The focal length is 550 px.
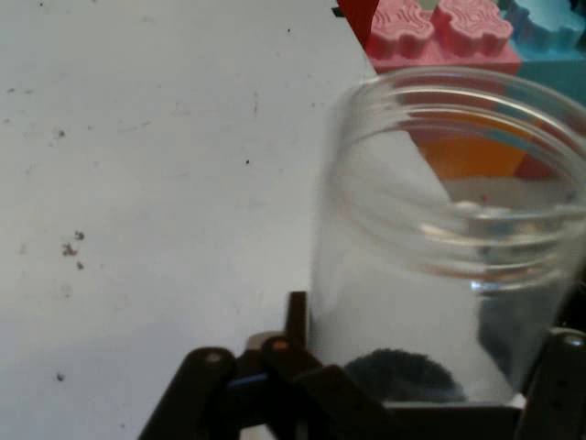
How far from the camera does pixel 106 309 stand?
0.949ft

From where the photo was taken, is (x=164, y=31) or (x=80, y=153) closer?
(x=80, y=153)

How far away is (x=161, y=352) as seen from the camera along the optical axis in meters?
0.28

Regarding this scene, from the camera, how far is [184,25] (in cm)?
46.1

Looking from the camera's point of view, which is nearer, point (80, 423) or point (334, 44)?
point (80, 423)

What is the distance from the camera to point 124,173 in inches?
13.77

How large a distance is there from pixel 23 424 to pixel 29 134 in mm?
191

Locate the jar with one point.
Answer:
[449,247]

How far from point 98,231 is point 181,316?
7.4cm

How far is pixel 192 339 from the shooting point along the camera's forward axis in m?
0.28

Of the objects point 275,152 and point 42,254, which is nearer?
point 42,254

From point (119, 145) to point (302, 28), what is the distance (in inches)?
8.13

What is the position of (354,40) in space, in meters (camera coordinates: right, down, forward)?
(0.054, -0.157, 0.483)

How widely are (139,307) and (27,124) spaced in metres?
0.16

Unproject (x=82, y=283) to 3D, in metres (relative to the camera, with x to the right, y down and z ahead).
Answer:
(-0.111, 0.033, 0.297)

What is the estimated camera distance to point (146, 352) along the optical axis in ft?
0.91

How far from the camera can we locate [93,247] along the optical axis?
1.025 ft

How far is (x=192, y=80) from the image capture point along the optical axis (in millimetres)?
418
